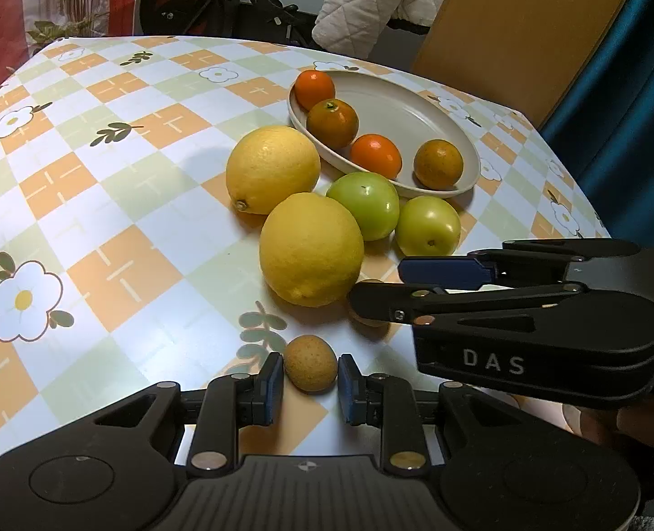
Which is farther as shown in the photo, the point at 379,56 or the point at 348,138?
the point at 379,56

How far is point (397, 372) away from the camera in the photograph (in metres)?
0.189

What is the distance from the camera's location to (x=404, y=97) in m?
0.356

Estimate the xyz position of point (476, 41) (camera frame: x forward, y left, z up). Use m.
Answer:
(0.527, -0.310, 0.459)

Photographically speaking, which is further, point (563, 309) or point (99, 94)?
point (99, 94)

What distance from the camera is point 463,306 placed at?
116 mm

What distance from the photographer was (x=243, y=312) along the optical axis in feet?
0.600

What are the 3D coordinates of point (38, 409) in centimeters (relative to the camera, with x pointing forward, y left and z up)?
(11.5, 15.0, -7.3)

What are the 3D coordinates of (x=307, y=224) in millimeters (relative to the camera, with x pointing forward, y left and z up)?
(160, 9, 20)

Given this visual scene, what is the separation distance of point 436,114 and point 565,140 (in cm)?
45.5

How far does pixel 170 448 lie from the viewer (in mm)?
74

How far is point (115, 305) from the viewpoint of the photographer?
16.1 cm

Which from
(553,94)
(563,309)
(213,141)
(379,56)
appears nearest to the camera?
(563,309)

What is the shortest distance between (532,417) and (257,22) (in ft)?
4.061

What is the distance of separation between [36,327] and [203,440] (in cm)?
15.5

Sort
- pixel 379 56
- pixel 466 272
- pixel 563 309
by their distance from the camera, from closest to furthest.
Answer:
pixel 563 309 → pixel 466 272 → pixel 379 56

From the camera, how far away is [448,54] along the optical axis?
0.575 meters

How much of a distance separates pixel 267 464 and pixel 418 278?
15.7cm

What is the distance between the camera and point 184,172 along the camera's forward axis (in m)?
0.228

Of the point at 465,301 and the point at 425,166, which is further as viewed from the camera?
the point at 425,166

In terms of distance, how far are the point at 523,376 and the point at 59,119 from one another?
384 mm

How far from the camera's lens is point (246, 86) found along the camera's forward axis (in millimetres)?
316

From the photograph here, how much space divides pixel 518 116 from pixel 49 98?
2.496ft
